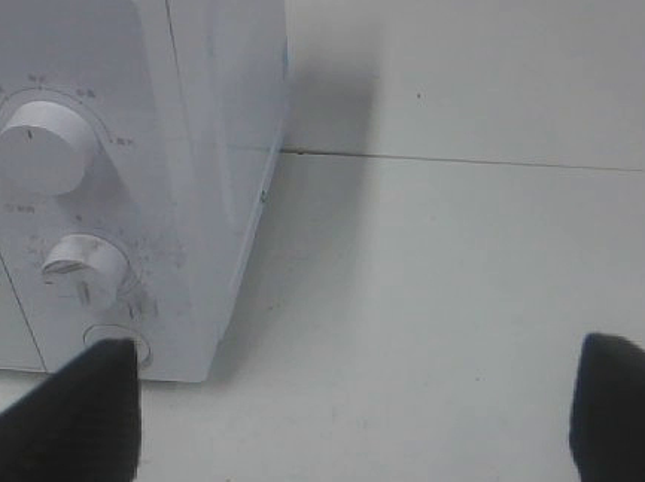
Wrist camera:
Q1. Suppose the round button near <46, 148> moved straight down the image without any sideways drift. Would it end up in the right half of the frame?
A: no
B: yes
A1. A: no

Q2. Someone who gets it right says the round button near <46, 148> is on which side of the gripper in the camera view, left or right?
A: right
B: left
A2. B: left

